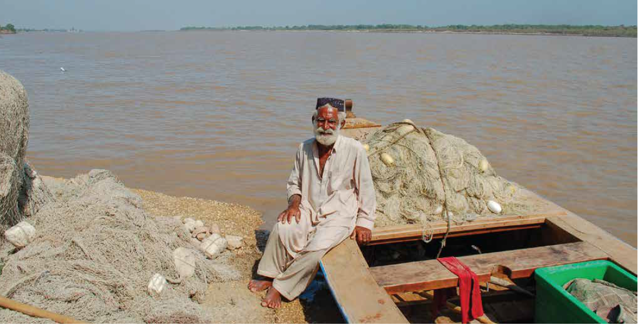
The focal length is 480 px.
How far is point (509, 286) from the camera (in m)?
3.719
